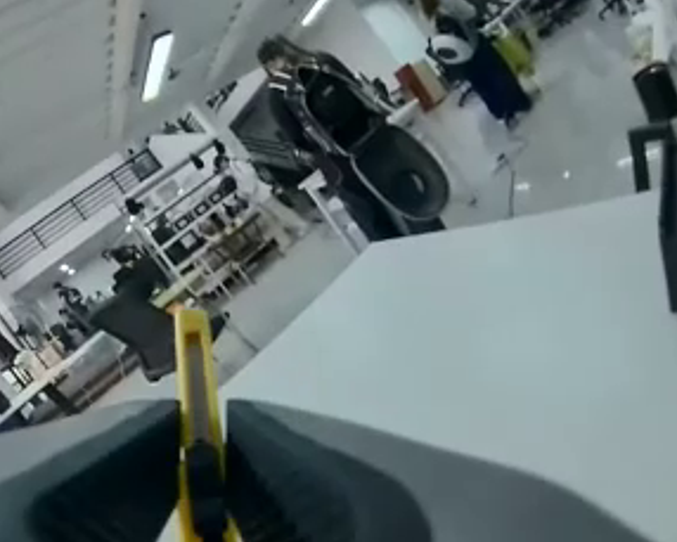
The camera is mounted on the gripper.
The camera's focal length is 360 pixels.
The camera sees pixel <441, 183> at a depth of 1.61 metres.
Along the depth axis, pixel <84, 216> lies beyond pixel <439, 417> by 3.70 metres.
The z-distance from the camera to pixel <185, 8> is 2.92 metres.
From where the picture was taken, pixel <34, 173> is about 3.22 metres away.
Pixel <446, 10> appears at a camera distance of 2.74 metres.
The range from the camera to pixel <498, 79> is 3.01 metres.
